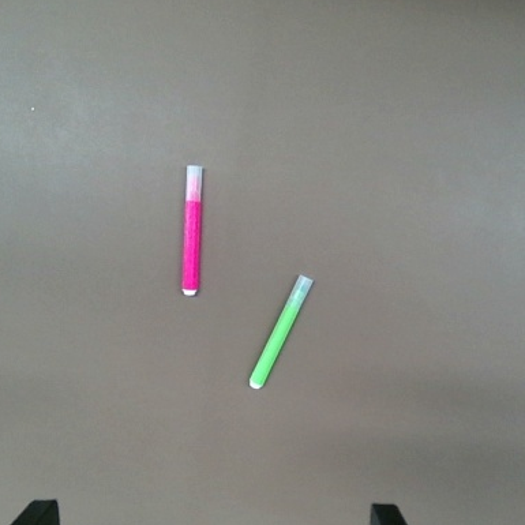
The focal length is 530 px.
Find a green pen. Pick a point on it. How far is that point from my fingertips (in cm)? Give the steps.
Where the fingertips would meet: at (220, 517), depth ≈ 16.4 cm
Green pen: at (302, 288), depth ≈ 55.6 cm
Ahead = object depth - fingertip depth = 55.6 - 16.4 = 39.2 cm
Right of the fingertips ≈ 5.9 cm
Down from the fingertips ≈ -9.9 cm
Distance = sqrt(ahead^2 + right^2 + down^2) = sqrt(39.2^2 + 5.9^2 + (-9.9)^2) = 40.9 cm
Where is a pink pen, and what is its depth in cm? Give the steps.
Pixel: (192, 172)
Edge pixels: (190, 295), (195, 165)
Span in pixels = sqrt((195 - 190)^2 + (295 - 165)^2) = 130 px
True span ≈ 13.3 cm
Distance = focal length * true span / span in pixels = 530 * 13.3 / 130 = 54.2 cm
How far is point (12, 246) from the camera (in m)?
0.565
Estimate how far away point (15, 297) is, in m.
0.574
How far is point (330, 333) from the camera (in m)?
0.572
